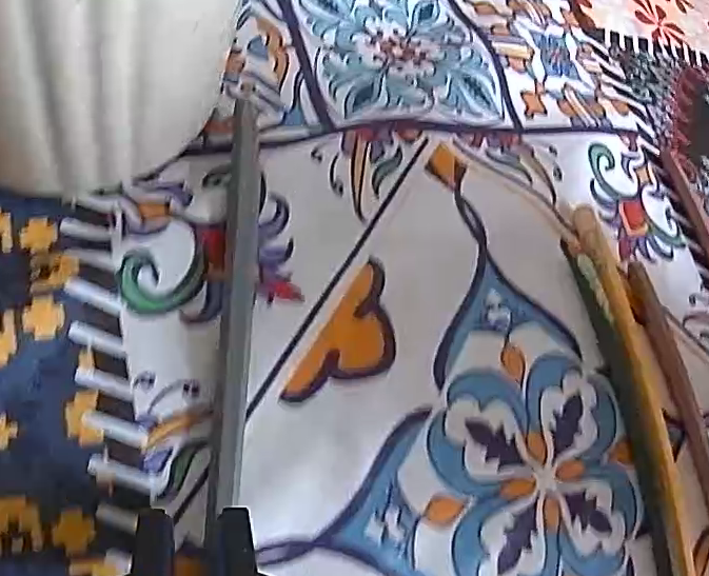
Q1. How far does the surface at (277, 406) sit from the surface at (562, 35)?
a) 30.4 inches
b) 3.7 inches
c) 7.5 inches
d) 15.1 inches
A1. c) 7.5 inches

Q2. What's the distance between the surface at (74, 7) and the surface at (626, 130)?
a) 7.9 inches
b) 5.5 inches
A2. a) 7.9 inches

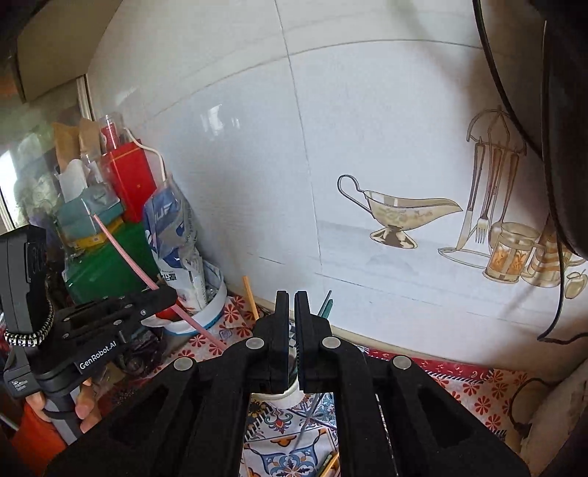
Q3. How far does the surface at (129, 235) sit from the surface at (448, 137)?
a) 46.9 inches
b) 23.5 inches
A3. b) 23.5 inches

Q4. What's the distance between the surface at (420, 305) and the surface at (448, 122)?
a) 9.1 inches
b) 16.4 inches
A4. a) 9.1 inches

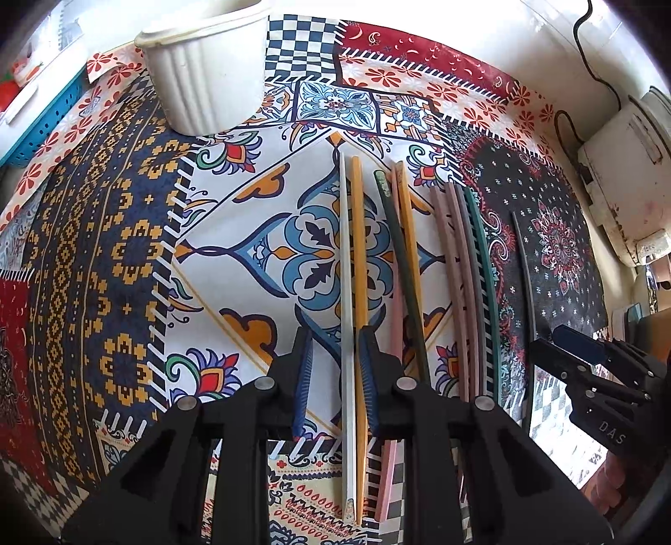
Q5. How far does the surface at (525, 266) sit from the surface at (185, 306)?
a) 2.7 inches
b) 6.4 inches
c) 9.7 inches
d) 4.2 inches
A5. c) 9.7 inches

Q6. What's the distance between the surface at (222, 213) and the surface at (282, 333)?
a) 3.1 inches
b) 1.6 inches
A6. a) 3.1 inches

